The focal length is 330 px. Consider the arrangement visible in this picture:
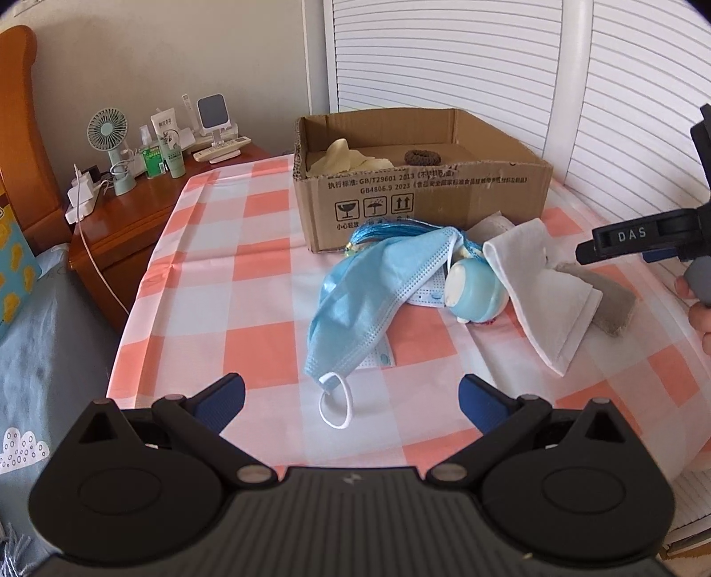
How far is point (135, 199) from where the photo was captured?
1.850 feet

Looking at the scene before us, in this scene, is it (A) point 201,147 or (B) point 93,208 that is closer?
(B) point 93,208

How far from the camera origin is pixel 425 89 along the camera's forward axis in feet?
2.06

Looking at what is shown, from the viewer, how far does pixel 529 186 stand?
0.913ft

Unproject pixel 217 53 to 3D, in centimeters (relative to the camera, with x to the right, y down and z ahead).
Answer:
(-37.5, -68.4, 68.4)

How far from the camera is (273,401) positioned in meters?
0.20

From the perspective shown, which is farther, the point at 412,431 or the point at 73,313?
the point at 73,313

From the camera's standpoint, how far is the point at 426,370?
0.698ft

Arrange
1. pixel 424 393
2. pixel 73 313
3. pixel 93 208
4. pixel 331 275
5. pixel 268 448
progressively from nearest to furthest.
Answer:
pixel 268 448, pixel 424 393, pixel 331 275, pixel 73 313, pixel 93 208

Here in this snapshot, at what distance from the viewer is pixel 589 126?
35.2 centimetres

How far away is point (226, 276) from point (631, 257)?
44.0cm

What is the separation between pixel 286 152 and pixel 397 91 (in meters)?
0.46

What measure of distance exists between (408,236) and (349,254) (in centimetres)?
5.1

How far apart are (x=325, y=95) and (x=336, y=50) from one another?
16.8cm

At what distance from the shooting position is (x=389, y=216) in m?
0.28

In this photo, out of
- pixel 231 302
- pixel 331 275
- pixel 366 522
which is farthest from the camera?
pixel 231 302

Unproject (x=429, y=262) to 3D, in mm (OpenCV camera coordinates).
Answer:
(58, -26, 244)

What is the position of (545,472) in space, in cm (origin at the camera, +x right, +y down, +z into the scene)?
(3.9, 3.5, 5.1)

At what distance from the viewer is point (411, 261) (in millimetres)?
245

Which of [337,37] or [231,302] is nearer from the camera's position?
[231,302]

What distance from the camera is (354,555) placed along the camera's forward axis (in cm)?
3.8

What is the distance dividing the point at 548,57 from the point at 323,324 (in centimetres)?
55.8

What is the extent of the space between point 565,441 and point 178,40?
1036mm
